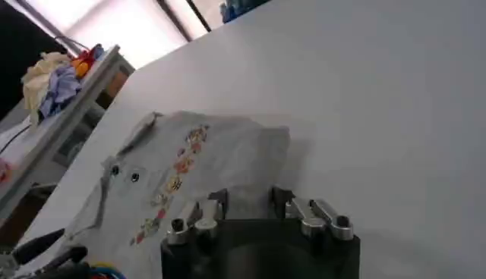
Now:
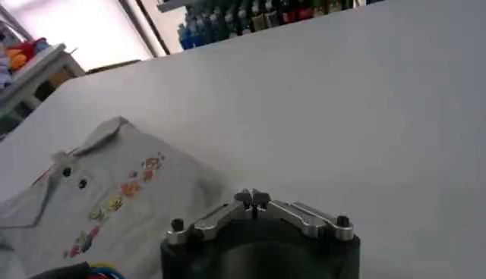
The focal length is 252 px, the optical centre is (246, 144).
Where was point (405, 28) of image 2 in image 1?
out of view
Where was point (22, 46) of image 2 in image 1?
[82, 56]
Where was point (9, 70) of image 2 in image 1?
[76, 78]
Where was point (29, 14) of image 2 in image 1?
[80, 31]
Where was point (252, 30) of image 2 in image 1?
out of view
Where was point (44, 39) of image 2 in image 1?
[99, 44]
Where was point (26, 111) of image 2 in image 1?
[91, 121]
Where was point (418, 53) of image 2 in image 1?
out of view
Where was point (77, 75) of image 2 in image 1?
[132, 74]
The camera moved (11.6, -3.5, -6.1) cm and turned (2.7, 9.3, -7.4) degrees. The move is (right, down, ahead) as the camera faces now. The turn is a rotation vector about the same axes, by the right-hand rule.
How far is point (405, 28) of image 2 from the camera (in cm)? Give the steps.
Match in image 1: out of view, so can't triangulate
Estimated depth ~ 37.1 cm
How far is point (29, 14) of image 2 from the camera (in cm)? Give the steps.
Match in image 1: (80, 31)
Lens distortion: small
Corrected for the turn = (80, 31) rotated by (-2.7, -9.3, 7.4) degrees = (37, 7)
Disparity in x = 37 - 29 = 8 px, too small to triangulate
Estimated depth ~ 224.1 cm
